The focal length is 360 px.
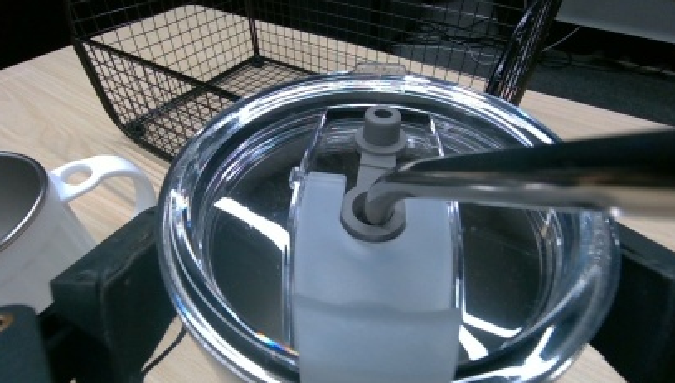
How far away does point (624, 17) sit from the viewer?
5.102 ft

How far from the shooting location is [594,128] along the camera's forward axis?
37.2 centimetres

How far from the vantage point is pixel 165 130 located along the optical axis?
355mm

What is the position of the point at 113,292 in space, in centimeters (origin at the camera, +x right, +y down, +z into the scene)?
(-3.6, 1.6, 5.7)

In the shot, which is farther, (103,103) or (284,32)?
(284,32)

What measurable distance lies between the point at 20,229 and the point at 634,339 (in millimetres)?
194

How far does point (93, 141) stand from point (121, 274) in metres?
0.355

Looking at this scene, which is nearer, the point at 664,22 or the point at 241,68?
the point at 241,68

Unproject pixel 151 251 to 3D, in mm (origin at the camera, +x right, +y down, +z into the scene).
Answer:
(-35, 11, 68)

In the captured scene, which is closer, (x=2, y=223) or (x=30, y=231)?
(x=30, y=231)

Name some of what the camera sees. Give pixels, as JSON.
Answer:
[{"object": "metal straw", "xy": [521, 168]}, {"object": "clear lid", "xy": [247, 231]}, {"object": "tumbler", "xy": [388, 256]}, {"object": "grey slider", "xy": [372, 272]}]

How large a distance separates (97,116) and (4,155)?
23.5 cm

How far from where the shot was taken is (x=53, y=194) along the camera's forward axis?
0.521ft

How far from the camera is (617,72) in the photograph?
1.848m

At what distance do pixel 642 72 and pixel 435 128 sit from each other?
2.379 metres

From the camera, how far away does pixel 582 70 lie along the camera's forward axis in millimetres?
1854

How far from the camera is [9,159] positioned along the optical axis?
17.0 centimetres

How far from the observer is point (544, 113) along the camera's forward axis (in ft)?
1.276
